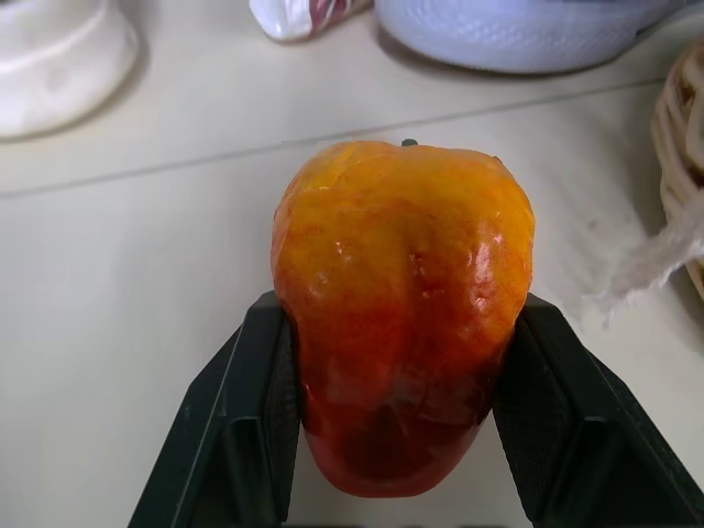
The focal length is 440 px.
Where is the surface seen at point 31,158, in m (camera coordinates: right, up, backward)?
(-0.123, 0.041, -0.165)

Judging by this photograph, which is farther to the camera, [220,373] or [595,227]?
[595,227]

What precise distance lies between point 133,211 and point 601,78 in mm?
200

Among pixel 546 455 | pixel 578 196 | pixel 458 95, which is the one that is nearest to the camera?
pixel 546 455

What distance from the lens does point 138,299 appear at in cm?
12.8

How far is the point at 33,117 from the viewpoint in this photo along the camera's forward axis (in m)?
0.158

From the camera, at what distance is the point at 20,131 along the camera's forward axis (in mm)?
159

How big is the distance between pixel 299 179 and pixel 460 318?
0.131ft

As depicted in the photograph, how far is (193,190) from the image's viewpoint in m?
0.155

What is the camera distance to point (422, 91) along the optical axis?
7.36 inches

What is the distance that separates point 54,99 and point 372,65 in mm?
129

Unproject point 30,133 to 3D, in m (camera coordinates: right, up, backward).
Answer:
(-0.123, 0.051, -0.164)

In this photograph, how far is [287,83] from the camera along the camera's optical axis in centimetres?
19.1

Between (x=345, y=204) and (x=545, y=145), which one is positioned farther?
(x=545, y=145)

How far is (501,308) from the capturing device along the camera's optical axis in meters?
0.071

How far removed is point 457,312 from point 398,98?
5.52 inches

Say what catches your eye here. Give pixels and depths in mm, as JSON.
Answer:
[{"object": "red-orange fruit", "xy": [402, 308], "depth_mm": 69}]

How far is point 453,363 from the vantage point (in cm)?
7.0
